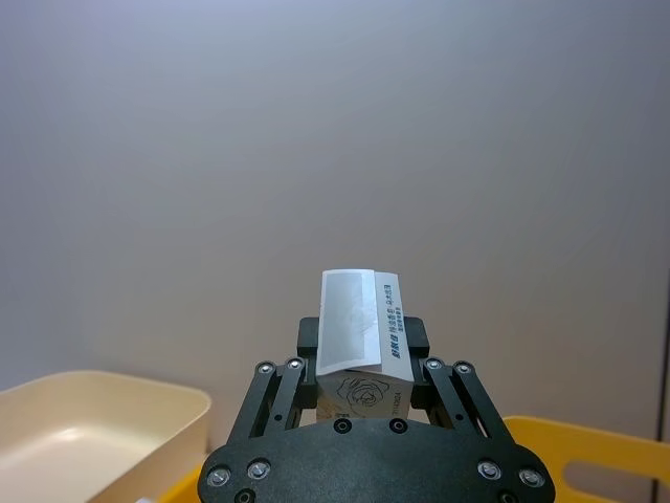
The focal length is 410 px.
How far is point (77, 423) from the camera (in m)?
0.536
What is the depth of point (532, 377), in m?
0.390
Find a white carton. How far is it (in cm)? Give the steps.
Location: (363, 367)
Edge pixels: (318, 345), (406, 342)
Apparent span = √((406 - 318)² + (345 - 342)²) = 88 px
Actual span ≈ 3.3 cm
Distance = focal length × actual span / apparent span = 410 × 3.3 / 88 = 15.4 cm
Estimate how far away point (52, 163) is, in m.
0.568
